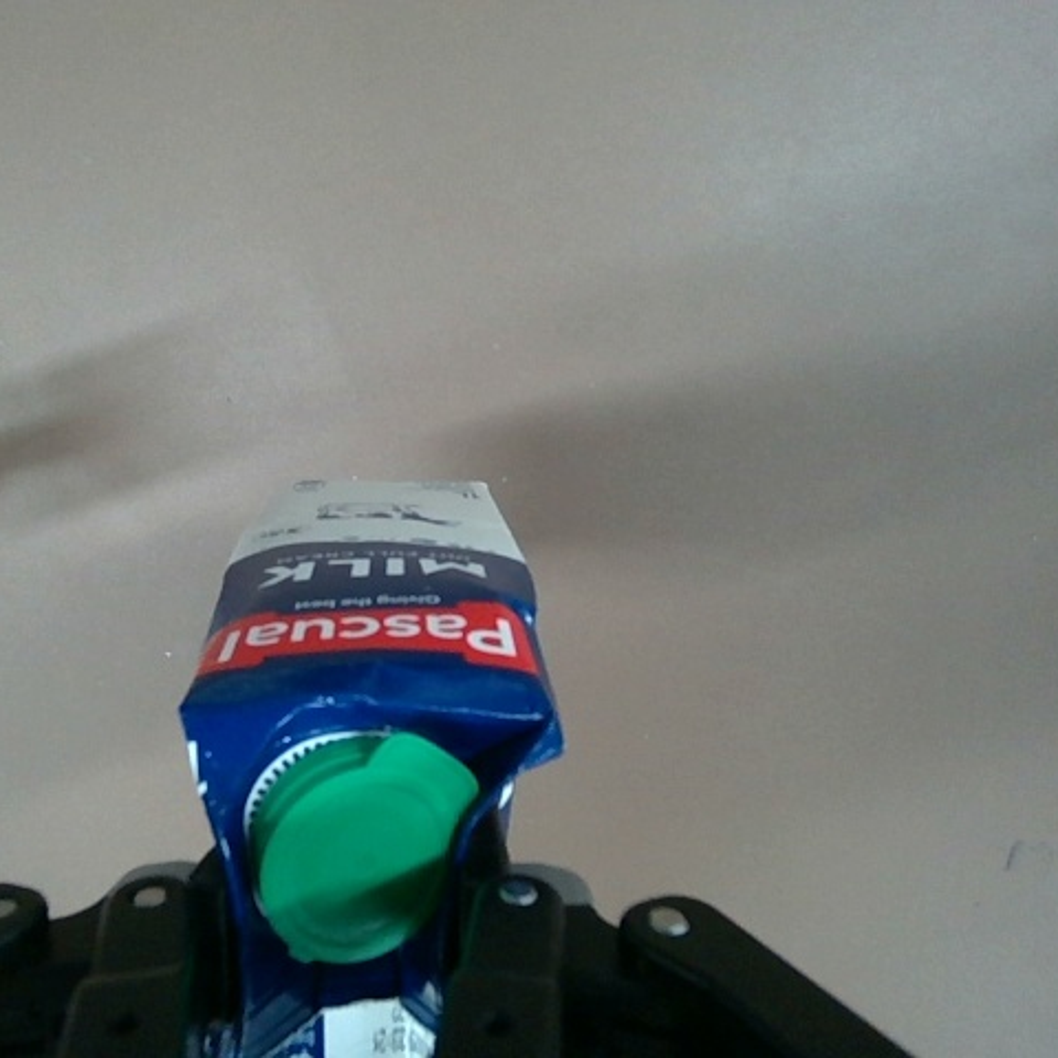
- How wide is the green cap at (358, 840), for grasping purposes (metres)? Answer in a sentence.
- In reality, the green cap at (358, 840) is 0.028 metres wide.
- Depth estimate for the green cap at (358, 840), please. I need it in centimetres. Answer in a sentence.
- From the lens, the green cap at (358, 840) is about 11.6 centimetres away.
